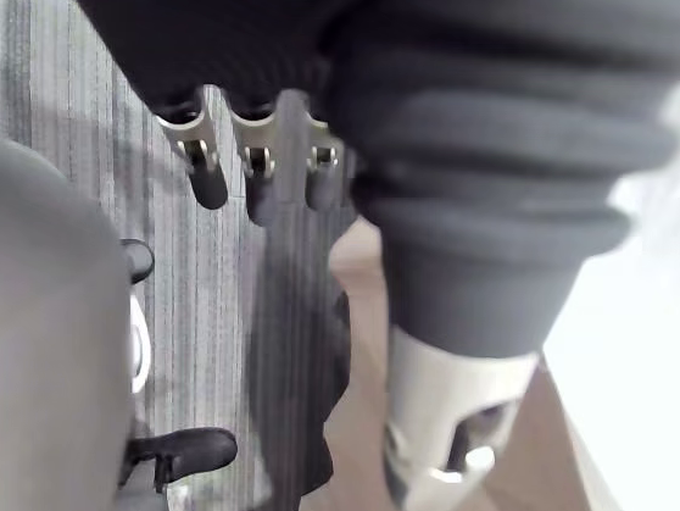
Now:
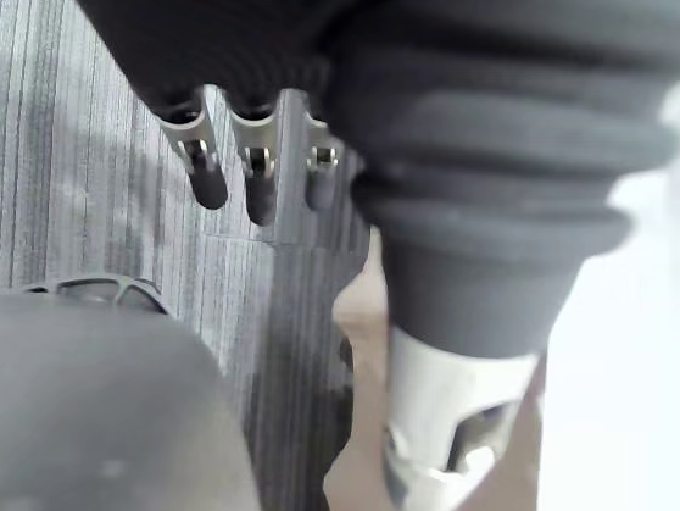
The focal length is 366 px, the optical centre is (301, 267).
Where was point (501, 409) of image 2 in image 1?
on the gripper
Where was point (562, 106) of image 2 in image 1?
on the gripper
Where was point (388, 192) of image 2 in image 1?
on the gripper
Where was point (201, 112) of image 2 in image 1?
on the gripper
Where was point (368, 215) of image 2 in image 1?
on the gripper
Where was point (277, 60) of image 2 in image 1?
on the gripper
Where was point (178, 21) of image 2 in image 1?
on the gripper
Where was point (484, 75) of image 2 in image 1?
on the gripper
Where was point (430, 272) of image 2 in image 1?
on the gripper
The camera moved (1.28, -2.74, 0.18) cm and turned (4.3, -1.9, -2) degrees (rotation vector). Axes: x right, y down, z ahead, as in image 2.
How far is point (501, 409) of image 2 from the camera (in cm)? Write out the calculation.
Same point in image 1: it moves with the camera, so can't triangulate
Depth by eye ≈ 7.1 cm
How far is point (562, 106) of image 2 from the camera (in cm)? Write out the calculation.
Same point in image 1: it moves with the camera, so can't triangulate
Depth by eye ≈ 5.2 cm
